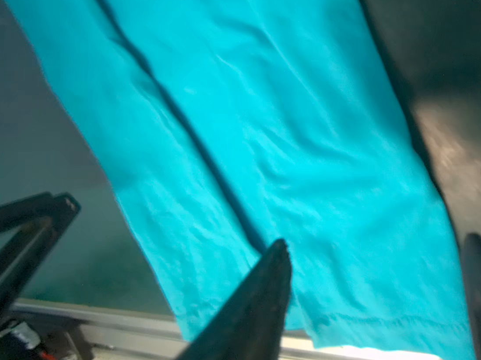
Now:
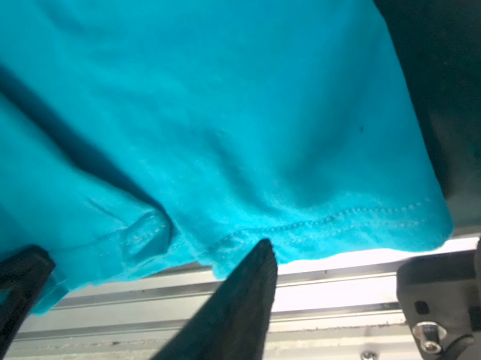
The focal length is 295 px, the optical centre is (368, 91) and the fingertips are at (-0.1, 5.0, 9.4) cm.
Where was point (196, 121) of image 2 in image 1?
[321, 236]
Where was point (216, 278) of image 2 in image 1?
[315, 348]
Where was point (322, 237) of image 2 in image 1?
[390, 333]
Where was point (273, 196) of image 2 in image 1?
[360, 295]
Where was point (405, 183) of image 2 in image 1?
[451, 309]
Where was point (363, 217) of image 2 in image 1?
[421, 326]
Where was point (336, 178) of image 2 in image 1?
[404, 293]
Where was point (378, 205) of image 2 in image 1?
[432, 320]
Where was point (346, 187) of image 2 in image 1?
[410, 301]
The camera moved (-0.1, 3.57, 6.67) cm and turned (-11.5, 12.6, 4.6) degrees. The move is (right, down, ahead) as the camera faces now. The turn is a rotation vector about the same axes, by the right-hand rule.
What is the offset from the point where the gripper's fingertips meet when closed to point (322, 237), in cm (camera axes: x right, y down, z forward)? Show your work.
Match in image 1: (390, 333)
Lens distortion: small, but non-square pixels can throw off triangulation
Depth ≈ 11.6 cm
Right of the camera ≈ -1.8 cm
Down from the camera ≈ 5.4 cm
From the fingertips = (right, down, depth) - fingertips = (-1.8, 5.4, 11.6) - (-0.1, 5.0, 9.4) = (-1.7, 0.4, 2.2) cm
Would closing now pinch that exact spot? no
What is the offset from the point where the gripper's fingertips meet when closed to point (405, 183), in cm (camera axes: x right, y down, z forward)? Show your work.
Match in image 1: (451, 309)
Lens distortion: small, but non-square pixels can throw off triangulation
Depth ≈ 10.0 cm
Right of the camera ≈ 1.3 cm
Down from the camera ≈ 2.9 cm
From the fingertips = (right, down, depth) - fingertips = (1.3, 2.9, 10.0) - (-0.1, 5.0, 9.4) = (1.4, -2.1, 0.6) cm
Would closing now pinch that exact spot? maybe
